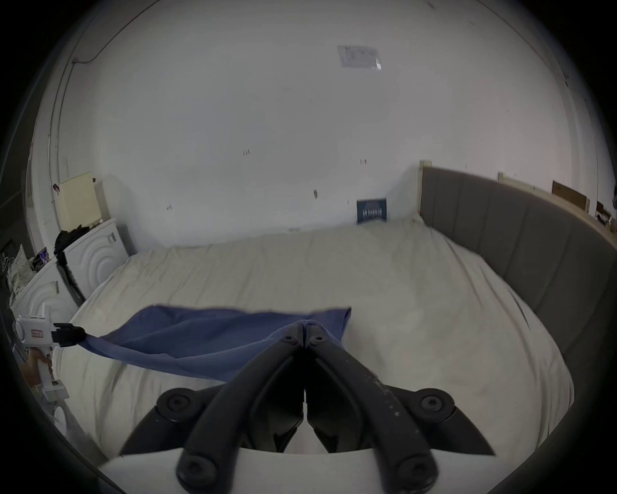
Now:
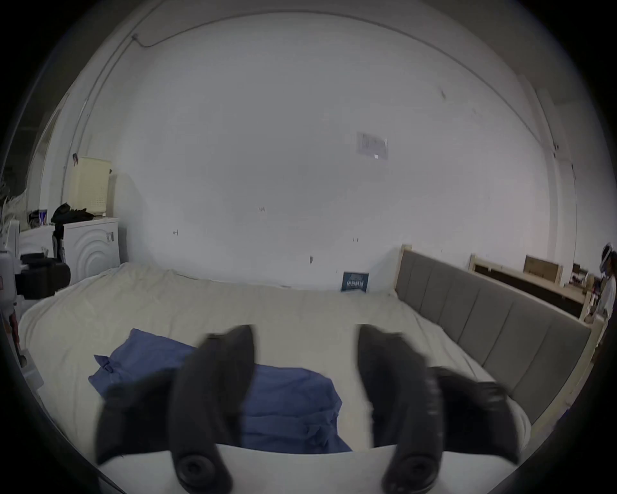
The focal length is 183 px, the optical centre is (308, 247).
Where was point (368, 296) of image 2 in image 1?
[389, 225]
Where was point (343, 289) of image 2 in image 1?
[359, 221]
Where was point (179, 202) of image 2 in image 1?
[163, 177]
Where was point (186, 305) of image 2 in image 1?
[185, 278]
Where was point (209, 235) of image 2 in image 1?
[201, 197]
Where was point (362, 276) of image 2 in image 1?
[378, 203]
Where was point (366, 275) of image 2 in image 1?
[384, 201]
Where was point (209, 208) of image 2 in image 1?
[193, 171]
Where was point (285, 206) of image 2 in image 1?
[272, 141]
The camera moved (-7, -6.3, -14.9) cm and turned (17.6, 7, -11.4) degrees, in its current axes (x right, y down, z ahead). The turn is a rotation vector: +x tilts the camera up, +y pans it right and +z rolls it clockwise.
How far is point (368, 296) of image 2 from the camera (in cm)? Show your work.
In image 1: (389, 225)
Lens distortion: small
With the camera's turn undone = (389, 225) rotated by (-17.6, -7, 11.4) degrees = (362, 295)
Disparity in x = 362 − 368 = -6 px, too small to triangulate
Depth by eye ≈ 107.0 cm
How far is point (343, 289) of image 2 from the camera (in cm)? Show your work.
In image 1: (359, 221)
Lens distortion: small
With the camera's turn undone = (359, 221) rotated by (-17.6, -7, 11.4) degrees = (334, 286)
Disparity in x = 334 − 343 = -9 px, too small to triangulate
Depth by eye ≈ 120.0 cm
